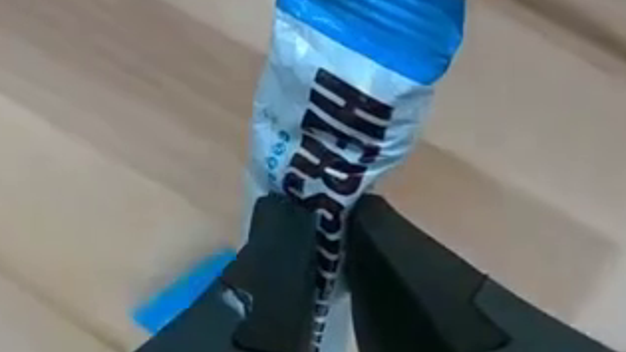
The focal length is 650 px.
Question: Is the blue candy at pixel <342, 94> farther from the camera than the spot at <617, 337>? Yes or no?
Answer: No.

Question: What's the camera's distance to the spot at <134, 217>?
Answer: Measured from the camera, the spot at <134, 217> is 6.7 in away.

Question: Which one's nearer, the spot at <148, 177> or the spot at <364, 319>?
Answer: Of the spot at <148, 177> and the spot at <364, 319>, the one in front from the camera's view is the spot at <364, 319>.

Question: When you look at this picture and think about how far things are from the camera, which would you say is nearer, the spot at <82, 351> or the spot at <307, 181>?
Answer: In the depth comparison of the spot at <82, 351> and the spot at <307, 181>, the closer one is the spot at <307, 181>.

Question: distance from camera to the spot at <511, 138>?
Answer: The spot at <511, 138> lies at roughly 5.8 in from the camera.

Question: Let me check the distance from the blue candy at pixel <342, 94> to the spot at <511, 138>.
Answer: A string stretched from the blue candy at pixel <342, 94> to the spot at <511, 138> would measure 2.6 in.

